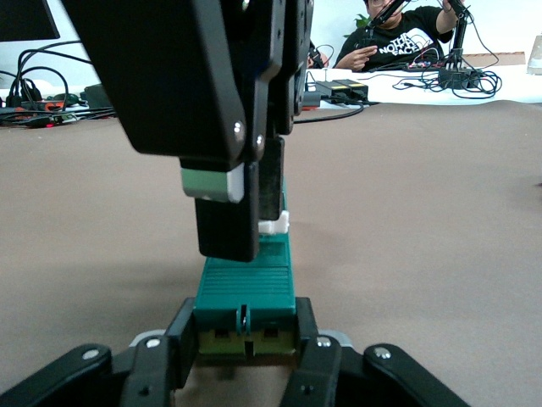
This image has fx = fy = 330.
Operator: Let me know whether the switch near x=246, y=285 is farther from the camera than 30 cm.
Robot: no
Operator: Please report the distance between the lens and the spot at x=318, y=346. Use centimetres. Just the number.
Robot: 11.5
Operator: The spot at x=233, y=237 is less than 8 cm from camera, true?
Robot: no
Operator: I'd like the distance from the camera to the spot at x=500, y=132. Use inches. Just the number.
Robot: 17.4
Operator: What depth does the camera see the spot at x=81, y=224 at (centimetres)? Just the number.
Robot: 27.0
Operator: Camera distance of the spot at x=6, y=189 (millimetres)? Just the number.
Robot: 343
